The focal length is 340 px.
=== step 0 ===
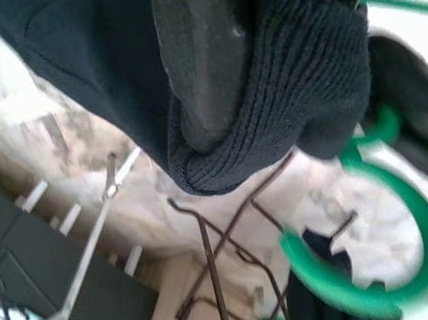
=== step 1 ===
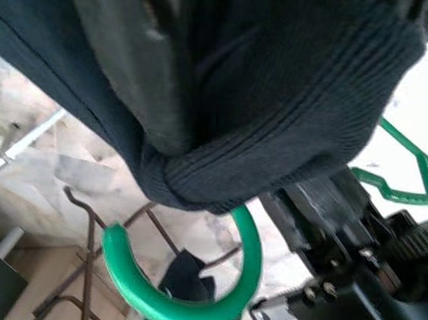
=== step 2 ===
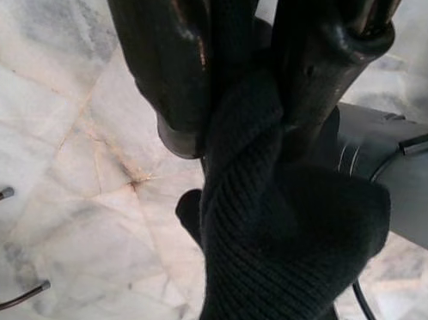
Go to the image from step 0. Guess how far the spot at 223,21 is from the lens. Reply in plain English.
I'd say 0.073 metres.
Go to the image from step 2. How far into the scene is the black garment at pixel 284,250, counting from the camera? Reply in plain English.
I'd say 0.064 metres.
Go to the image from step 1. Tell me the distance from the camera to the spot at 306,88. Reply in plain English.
Somewhere near 0.083 metres.
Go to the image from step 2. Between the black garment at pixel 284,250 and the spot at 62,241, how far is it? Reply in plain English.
Best guess: 1.159 metres.
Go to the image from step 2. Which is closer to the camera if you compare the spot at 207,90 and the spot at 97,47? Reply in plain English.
I'd say the spot at 207,90.
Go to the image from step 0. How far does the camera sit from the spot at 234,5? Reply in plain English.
It's about 0.072 metres away.
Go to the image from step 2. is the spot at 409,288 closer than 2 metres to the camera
Yes
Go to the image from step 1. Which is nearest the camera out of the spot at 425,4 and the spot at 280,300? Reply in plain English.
The closer one is the spot at 425,4.
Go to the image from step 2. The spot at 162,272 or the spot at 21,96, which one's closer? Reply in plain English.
The spot at 21,96, it seems.
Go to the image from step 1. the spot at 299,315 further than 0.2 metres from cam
No
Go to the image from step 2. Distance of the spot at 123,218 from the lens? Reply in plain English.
1.046 metres, roughly.
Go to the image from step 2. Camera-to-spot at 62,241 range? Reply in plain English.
Roughly 1.081 metres.
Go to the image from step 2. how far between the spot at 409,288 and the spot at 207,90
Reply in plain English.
Just about 1.492 metres.
